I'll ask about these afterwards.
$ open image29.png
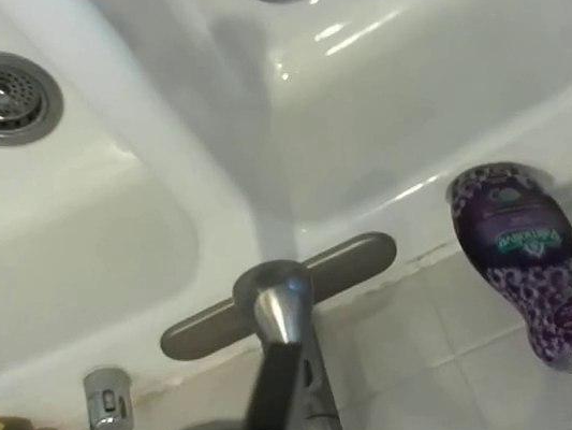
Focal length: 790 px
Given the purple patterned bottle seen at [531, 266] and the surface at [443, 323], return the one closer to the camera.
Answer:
purple patterned bottle seen at [531, 266]
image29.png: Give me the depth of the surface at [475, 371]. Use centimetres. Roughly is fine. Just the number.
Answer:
72
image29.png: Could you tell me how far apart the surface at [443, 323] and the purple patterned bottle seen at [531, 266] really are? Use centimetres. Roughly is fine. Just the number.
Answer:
15
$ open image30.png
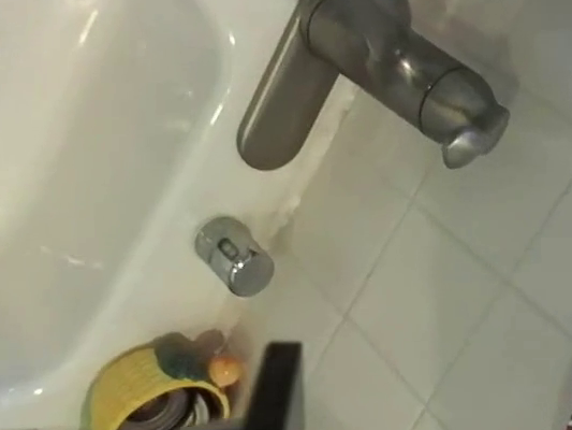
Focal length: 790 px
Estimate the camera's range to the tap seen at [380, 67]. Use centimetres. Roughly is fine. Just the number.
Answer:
52
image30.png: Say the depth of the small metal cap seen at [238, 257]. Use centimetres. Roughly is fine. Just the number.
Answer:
63
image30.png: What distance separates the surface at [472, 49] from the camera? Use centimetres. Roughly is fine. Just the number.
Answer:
58
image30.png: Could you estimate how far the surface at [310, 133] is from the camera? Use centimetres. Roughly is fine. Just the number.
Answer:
68
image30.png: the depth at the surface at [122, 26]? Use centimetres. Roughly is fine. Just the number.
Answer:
72
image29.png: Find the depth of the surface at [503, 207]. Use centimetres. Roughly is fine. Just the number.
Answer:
69
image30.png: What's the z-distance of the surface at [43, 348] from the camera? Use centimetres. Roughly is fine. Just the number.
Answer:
70
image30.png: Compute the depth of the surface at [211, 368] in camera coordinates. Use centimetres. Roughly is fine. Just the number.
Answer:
68
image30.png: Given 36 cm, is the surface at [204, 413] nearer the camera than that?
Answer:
no
